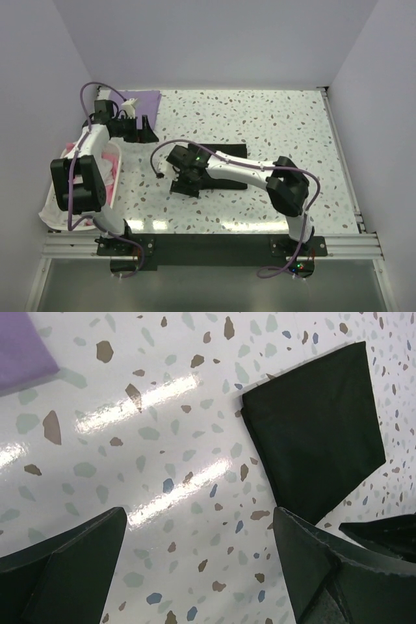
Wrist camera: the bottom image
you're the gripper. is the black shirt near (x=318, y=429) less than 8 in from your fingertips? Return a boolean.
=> False
